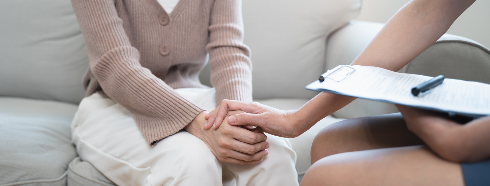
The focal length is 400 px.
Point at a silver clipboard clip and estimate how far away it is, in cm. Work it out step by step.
Pixel: (337, 73)
Opposite edges: (318, 79), (355, 69)
Span in pixels = √((355 - 318)² + (79 - 69)²) = 38 px
Real span ≈ 9.4 cm
Depth = focal length · real span / span in pixels = 400 · 9.4 / 38 = 98.9 cm
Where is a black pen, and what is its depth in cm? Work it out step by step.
Pixel: (428, 85)
Opposite edges: (411, 93), (443, 77)
Span in pixels = √((443 - 411)² + (93 - 77)²) = 36 px
Real span ≈ 7.7 cm
Depth = focal length · real span / span in pixels = 400 · 7.7 / 36 = 85.6 cm
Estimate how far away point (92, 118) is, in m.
1.381
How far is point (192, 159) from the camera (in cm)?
105.6
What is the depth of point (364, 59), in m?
1.109
